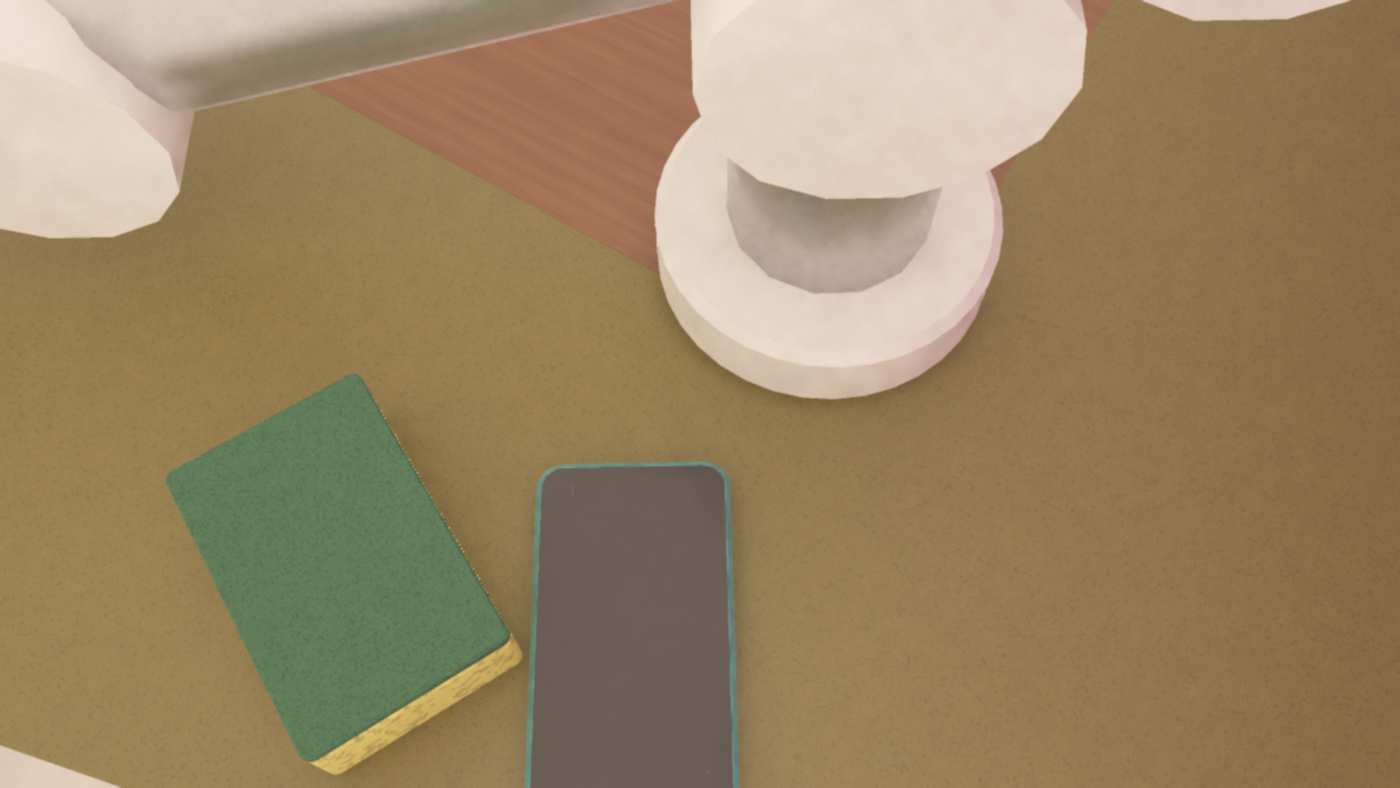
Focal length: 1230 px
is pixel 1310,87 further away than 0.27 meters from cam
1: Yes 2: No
1: Yes
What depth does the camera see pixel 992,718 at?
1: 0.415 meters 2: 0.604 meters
1: 0.415 meters
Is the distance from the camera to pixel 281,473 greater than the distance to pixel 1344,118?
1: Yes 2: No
2: No
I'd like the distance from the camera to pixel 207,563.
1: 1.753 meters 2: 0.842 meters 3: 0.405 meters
3: 0.405 meters
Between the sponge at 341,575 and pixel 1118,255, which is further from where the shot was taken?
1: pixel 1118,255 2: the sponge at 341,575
1: pixel 1118,255
